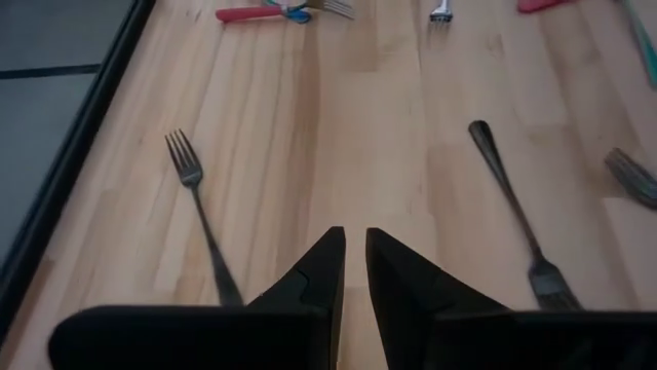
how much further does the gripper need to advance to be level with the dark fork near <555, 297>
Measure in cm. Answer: Approx. 11.1 centimetres.
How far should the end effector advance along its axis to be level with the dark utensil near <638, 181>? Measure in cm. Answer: About 16.2 centimetres, forward only.
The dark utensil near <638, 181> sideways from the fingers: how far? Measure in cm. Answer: Just about 24.3 centimetres to the right.
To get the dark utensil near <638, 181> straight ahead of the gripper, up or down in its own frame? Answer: Go down.
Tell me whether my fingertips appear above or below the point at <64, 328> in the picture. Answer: The fingertips appear above the point at <64, 328> in the picture.
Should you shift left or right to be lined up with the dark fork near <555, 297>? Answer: Right.
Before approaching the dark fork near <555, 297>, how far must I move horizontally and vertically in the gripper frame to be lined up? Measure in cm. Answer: Move 16.1 centimetres to the right and 10.8 centimetres down.
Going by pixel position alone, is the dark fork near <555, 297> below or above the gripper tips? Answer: The dark fork near <555, 297> appears below the gripper tips in the picture.
